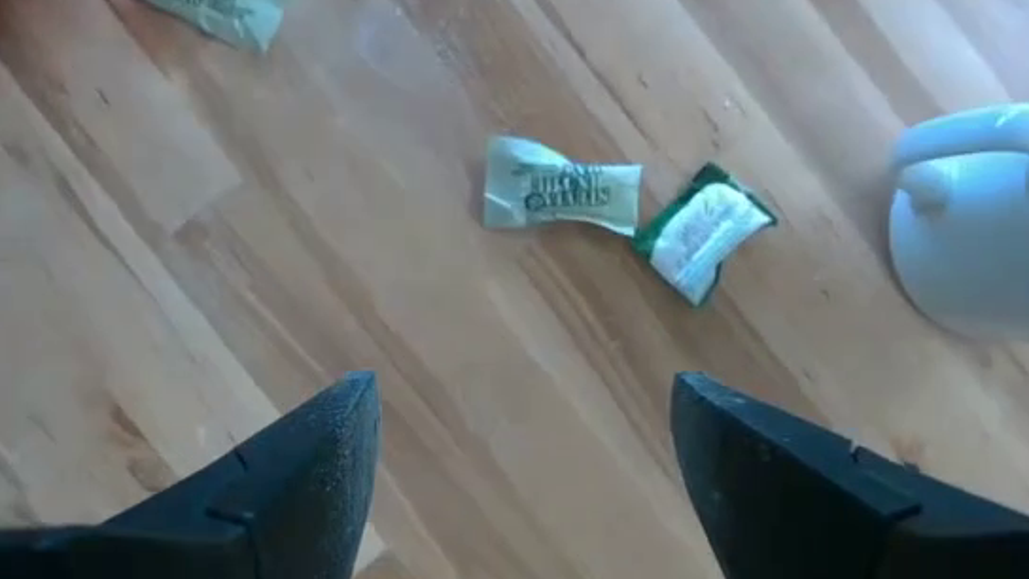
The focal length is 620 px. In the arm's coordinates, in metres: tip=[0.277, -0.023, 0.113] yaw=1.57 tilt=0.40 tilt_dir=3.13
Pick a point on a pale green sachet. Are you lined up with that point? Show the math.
Pale green sachet: at (543, 190)
Going straight down, the gripper lands at: (500, 351)
Error right in the image: about 0.016 m
Error up in the image: about 0.062 m
Image right, in the arm's axes = (cos(yaw), sin(yaw)) = (cos(1.57), sin(1.57)) = (0.001, 1.000)
Image up, in the arm's axes = (-sin(yaw), cos(yaw)) = (-1.000, 0.001)
Move = error right * image right + error up * image up = 0.016 * (0.001, 1.000) + 0.062 * (-1.000, 0.001) = (-0.062, 0.016) m
Goal = tip + move = (0.277, -0.023) + (-0.062, 0.016) = (0.215, -0.007) m
Length of the move = sqrt((-0.062)^2 + 0.016^2) = 0.064 m
Lined up (within 0.02 m)? 0.064 >= 0.02, so no
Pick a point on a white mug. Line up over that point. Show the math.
White mug: at (980, 210)
Going straight down, the gripper lands at: (500, 351)
Error right in the image: about 0.153 m
Error up in the image: about 0.048 m
Image right, in the arm's axes = (cos(yaw), sin(yaw)) = (cos(1.57), sin(1.57)) = (0.001, 1.000)
Image up, in the arm's axes = (-sin(yaw), cos(yaw)) = (-1.000, 0.001)
Move = error right * image right + error up * image up = 0.153 * (0.001, 1.000) + 0.048 * (-1.000, 0.001) = (-0.048, 0.153) m
Goal = tip + move = (0.277, -0.023) + (-0.048, 0.153) = (0.229, 0.130) m
Length of the move = sqrt((-0.048)^2 + 0.153^2) = 0.160 m
Lined up already (within 0.02 m)? 0.160 >= 0.02, so no
